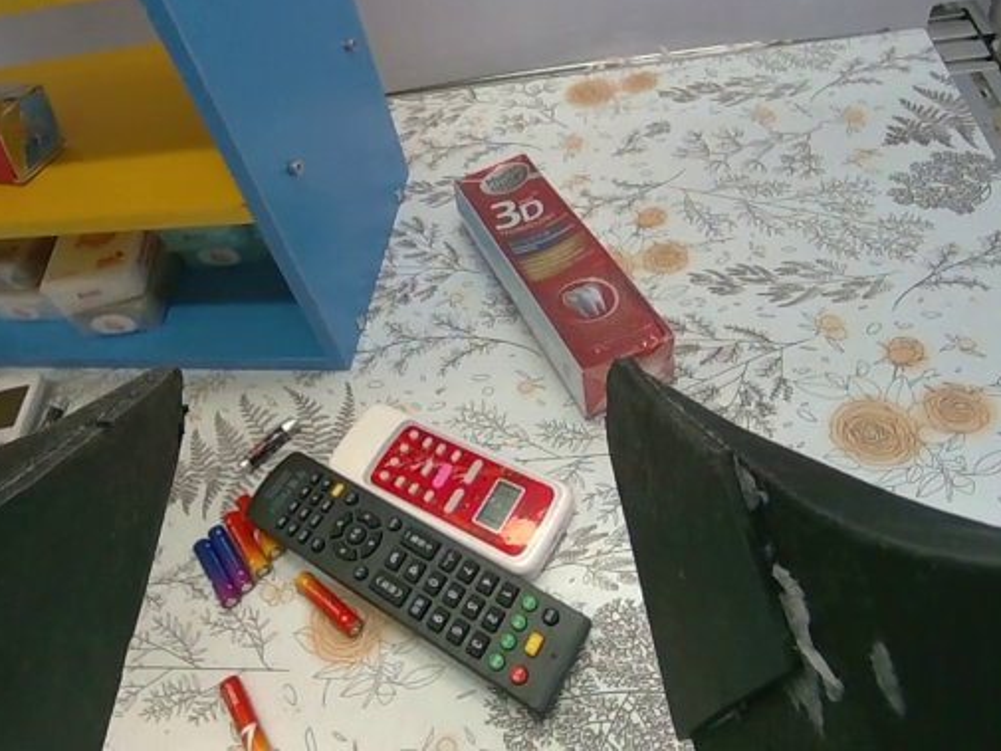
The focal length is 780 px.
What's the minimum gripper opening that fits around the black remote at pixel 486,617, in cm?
Something like 4.5 cm.
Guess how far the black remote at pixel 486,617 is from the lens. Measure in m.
The camera is 0.355 m from the black remote at pixel 486,617.
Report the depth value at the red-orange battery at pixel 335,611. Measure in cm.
It's 38.5 cm away.
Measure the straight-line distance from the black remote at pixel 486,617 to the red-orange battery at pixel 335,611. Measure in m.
Close to 0.078 m.
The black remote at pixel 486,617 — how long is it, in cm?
18.3 cm, roughly.
